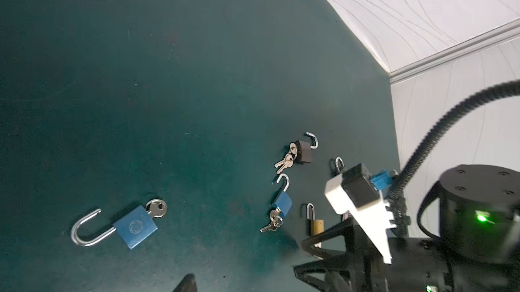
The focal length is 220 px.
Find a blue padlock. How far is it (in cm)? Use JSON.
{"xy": [282, 203], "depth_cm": 29.7}
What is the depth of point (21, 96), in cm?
15.2
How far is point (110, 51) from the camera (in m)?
0.19
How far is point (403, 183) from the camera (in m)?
0.21
